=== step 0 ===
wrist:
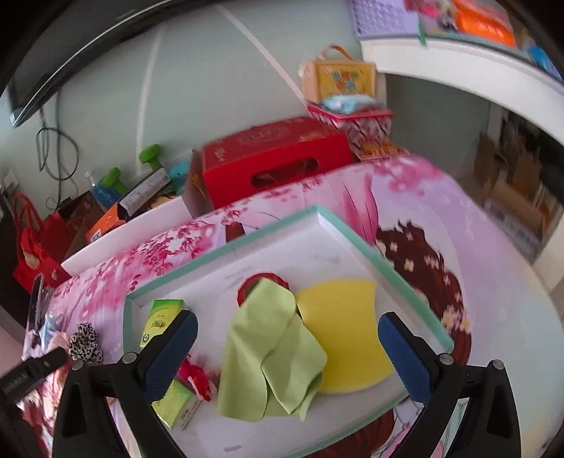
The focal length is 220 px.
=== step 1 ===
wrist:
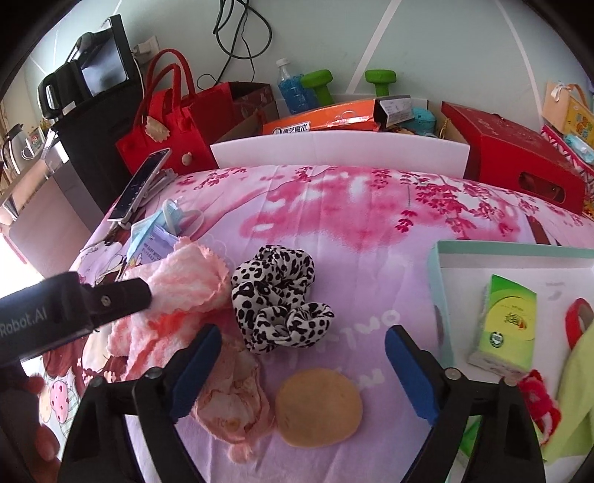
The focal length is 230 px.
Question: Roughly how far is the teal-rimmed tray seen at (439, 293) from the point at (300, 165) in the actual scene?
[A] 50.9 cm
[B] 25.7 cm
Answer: [B]

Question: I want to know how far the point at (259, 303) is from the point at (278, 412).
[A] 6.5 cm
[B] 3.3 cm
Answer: [A]

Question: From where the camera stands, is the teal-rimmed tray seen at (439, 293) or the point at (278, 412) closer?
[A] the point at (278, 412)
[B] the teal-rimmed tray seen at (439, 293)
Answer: [A]

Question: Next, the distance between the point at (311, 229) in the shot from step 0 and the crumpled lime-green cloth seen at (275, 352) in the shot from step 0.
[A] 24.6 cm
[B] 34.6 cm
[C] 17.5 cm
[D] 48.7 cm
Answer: [C]

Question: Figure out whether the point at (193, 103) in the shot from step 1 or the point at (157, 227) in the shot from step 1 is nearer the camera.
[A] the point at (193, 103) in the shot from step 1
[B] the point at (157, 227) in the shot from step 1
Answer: [B]

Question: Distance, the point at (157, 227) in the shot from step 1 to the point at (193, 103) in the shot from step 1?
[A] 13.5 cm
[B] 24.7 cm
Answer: [B]

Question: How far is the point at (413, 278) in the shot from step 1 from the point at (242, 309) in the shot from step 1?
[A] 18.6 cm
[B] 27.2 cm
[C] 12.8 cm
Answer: [C]

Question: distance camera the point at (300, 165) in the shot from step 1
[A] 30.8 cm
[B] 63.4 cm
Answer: [A]

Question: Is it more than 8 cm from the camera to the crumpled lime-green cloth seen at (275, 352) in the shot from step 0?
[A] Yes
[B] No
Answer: [A]

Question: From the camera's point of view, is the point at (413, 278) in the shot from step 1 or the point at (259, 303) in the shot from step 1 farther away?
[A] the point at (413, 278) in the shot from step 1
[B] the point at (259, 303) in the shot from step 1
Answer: [A]

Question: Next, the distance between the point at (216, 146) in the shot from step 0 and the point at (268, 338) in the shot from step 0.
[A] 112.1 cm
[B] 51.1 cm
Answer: [B]

